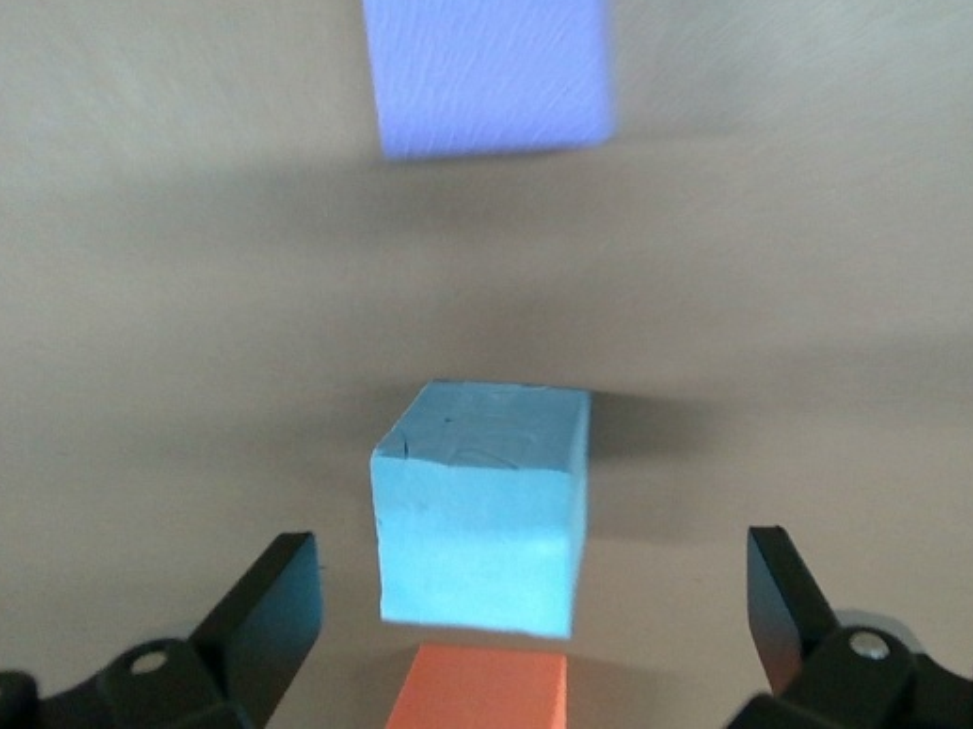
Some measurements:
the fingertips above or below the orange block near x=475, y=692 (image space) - Above.
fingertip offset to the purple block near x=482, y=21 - Left by 1cm / up by 12cm / forward by 3cm.
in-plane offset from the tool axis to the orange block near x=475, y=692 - Left by 3cm / down by 12cm.
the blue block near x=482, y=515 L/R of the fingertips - Left.
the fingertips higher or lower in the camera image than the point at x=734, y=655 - Higher.
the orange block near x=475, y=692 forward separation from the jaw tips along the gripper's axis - 11cm.
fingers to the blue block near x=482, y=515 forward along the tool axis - 4cm.
